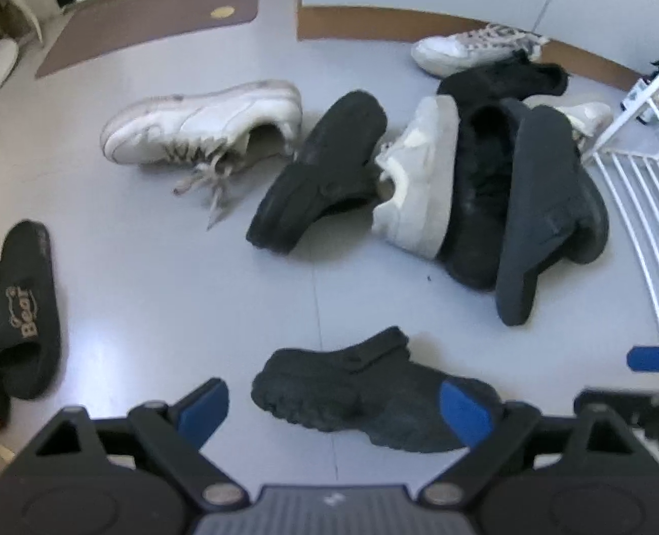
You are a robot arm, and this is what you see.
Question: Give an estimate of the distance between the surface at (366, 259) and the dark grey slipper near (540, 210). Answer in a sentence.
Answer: The Euclidean distance from the surface at (366, 259) to the dark grey slipper near (540, 210) measures 23.3 cm.

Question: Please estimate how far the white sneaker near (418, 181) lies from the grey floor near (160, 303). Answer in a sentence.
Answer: Between the white sneaker near (418, 181) and the grey floor near (160, 303), the distance is 36.5 cm.

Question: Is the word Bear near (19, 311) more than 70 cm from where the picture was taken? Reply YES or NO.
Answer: NO

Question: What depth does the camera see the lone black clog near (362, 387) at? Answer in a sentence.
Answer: The distance from the camera to the lone black clog near (362, 387) comes out to 34.4 cm.

